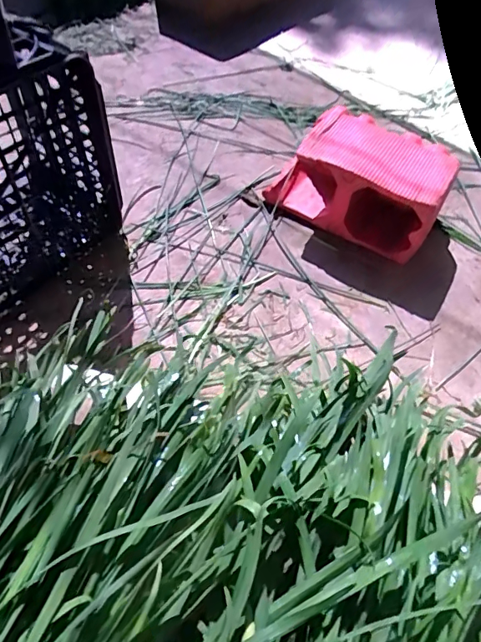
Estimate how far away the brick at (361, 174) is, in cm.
86.5
